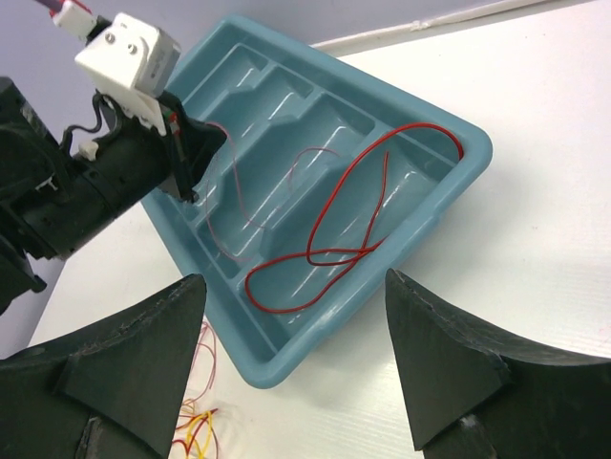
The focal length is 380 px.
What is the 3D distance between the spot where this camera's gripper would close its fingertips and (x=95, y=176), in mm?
205

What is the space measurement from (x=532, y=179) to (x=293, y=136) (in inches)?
11.07

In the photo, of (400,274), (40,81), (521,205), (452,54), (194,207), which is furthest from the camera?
(40,81)

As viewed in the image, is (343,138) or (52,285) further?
(52,285)

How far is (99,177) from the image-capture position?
27.7 cm

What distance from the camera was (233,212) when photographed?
1.649 feet

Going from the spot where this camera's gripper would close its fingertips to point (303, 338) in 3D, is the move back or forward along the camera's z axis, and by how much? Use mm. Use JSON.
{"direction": "forward", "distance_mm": 166}

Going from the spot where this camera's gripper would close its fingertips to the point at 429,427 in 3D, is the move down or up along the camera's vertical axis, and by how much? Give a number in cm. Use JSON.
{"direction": "down", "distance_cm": 3.2}

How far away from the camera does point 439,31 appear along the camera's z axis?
51.3 cm

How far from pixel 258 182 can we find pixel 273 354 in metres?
0.235

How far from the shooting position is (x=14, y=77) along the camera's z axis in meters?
0.645

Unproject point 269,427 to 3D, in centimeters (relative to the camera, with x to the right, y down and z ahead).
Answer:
(-4.0, 20.5, 39.3)

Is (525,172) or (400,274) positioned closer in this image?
(400,274)

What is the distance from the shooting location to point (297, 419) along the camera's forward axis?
38.4 centimetres

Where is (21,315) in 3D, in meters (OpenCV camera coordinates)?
(-0.515, 0.149, 0.672)

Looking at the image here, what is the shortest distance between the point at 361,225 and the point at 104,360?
1.224 feet

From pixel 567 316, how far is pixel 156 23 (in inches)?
28.87

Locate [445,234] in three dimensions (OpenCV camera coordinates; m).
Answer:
(0.143, 0.003, 0.391)

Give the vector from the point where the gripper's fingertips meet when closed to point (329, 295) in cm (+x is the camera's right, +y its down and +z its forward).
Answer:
(3.0, 5.0, 26.7)

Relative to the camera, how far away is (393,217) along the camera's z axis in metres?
0.420

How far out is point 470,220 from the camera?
384 mm

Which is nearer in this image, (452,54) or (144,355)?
(144,355)

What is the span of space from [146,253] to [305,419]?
1.219 feet

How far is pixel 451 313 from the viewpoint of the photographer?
0.097 m

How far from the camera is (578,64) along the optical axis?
0.397 metres

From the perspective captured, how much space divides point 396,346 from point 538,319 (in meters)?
0.258

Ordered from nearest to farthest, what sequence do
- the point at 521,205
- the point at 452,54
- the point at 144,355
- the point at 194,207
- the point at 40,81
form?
the point at 144,355, the point at 521,205, the point at 452,54, the point at 194,207, the point at 40,81
